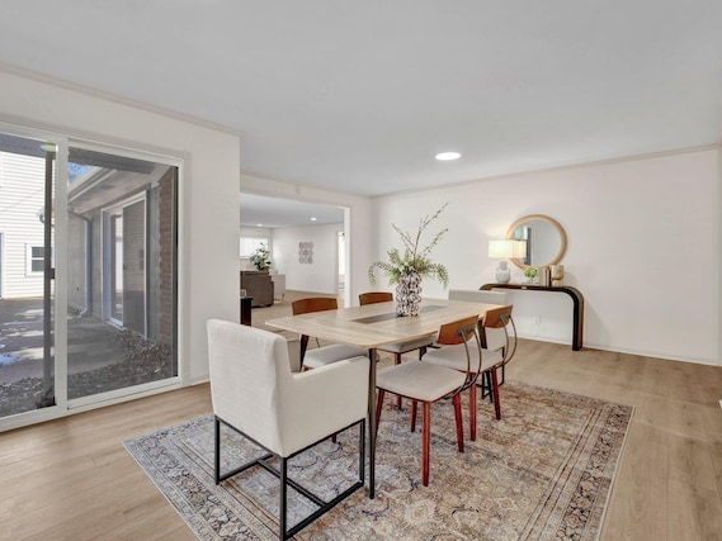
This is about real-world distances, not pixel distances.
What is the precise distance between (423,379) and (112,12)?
2.38 meters

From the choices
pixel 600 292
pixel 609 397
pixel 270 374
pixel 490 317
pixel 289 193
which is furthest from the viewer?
pixel 289 193

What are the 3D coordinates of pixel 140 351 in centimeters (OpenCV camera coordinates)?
(-178, 66, 300)

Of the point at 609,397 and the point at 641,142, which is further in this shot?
the point at 641,142

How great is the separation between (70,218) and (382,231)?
4.81 meters

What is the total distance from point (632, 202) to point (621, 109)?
179 centimetres

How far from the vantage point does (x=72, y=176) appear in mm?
2589

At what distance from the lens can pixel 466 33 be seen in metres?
1.94

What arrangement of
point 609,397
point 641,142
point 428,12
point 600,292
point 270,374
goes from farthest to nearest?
point 600,292
point 641,142
point 609,397
point 428,12
point 270,374

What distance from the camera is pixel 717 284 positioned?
3.84 m

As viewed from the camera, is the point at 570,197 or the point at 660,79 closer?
the point at 660,79

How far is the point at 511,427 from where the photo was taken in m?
2.46

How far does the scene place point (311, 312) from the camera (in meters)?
2.87

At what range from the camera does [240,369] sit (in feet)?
5.09

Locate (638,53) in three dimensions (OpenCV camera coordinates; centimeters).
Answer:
(156, -121, 211)

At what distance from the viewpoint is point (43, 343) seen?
2.51 meters

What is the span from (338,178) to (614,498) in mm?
4515

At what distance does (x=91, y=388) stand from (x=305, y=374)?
219 centimetres

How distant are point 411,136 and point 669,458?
298 cm

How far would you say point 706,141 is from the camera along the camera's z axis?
367 centimetres

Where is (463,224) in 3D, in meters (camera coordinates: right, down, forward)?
(1.54, -0.68, 5.64)

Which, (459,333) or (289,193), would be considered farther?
(289,193)

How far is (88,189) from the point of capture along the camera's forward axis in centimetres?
270
